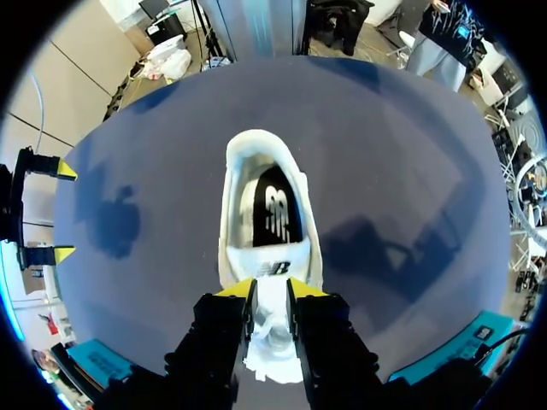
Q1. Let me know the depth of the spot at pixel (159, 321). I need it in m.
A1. 0.220 meters or so.

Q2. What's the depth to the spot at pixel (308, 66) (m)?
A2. Depth: 0.261 meters.

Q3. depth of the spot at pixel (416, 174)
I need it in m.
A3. About 0.220 meters.

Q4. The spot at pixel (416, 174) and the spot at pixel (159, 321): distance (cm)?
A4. My estimate is 49.5 centimeters.

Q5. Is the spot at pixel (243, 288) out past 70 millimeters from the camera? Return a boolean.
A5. true

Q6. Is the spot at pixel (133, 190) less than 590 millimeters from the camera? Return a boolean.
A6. true

